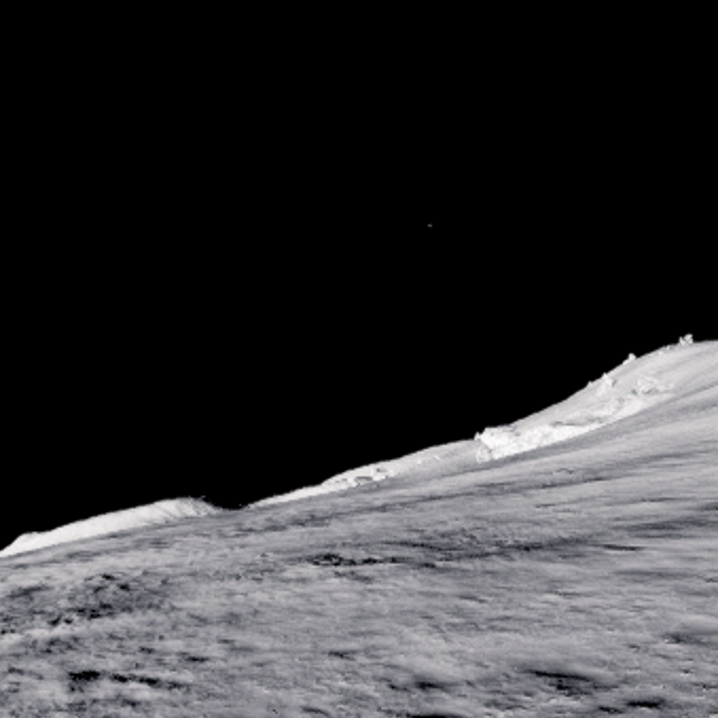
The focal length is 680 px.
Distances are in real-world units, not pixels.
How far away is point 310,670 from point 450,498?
79.2 feet

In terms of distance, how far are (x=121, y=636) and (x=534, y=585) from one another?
893cm

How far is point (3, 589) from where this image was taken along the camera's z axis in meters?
28.7

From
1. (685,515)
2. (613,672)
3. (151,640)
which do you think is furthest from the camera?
(685,515)

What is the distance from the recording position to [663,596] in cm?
1161

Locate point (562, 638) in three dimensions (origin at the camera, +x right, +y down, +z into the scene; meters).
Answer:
(3.05, 4.29, 9.96)

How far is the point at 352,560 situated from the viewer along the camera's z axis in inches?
775

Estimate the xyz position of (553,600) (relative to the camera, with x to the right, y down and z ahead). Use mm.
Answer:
(3554, 4522, 12179)

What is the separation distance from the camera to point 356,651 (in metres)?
10.6

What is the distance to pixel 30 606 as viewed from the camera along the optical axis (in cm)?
2103

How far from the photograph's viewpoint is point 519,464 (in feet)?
155

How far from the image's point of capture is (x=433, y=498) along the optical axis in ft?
115

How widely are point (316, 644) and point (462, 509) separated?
58.4 ft

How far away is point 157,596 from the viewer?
18612 mm

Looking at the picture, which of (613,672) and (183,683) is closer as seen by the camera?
(613,672)

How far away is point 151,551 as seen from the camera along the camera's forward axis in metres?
33.5

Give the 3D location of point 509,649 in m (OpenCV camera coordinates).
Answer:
(2.22, 4.38, 9.74)

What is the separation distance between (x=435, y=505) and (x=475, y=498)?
1885mm

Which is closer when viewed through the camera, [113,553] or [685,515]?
[685,515]

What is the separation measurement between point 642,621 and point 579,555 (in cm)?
557

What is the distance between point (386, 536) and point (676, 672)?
16.0 metres

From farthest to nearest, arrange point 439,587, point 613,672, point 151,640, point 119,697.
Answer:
point 439,587 → point 151,640 → point 119,697 → point 613,672
